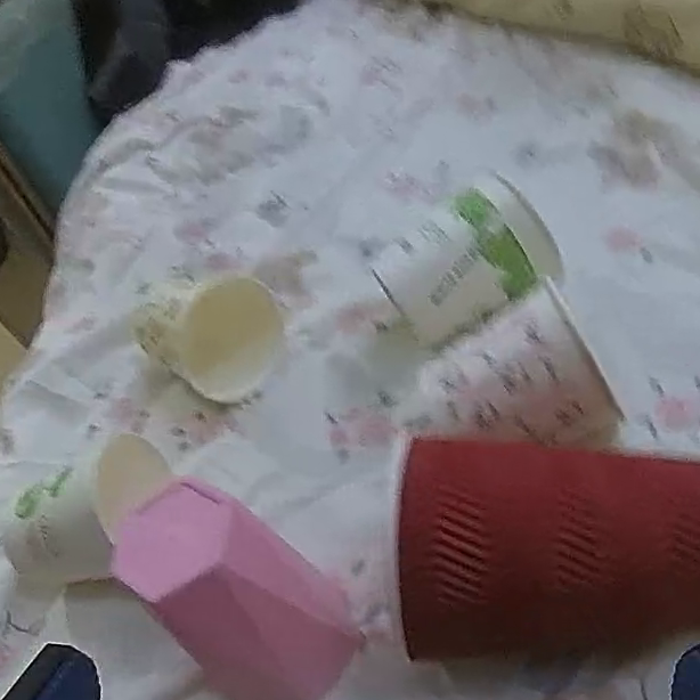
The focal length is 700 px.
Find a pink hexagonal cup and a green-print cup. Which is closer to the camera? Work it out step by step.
Pink hexagonal cup: pixel (270, 631), depth ~ 24.2 cm
Green-print cup: pixel (479, 255), depth ~ 32.6 cm
Compare the depths: 24.2 < 32.6
Closer: pink hexagonal cup
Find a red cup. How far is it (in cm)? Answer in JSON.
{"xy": [529, 554], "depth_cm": 21.4}
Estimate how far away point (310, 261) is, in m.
0.441
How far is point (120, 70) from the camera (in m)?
0.678
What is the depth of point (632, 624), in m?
0.218
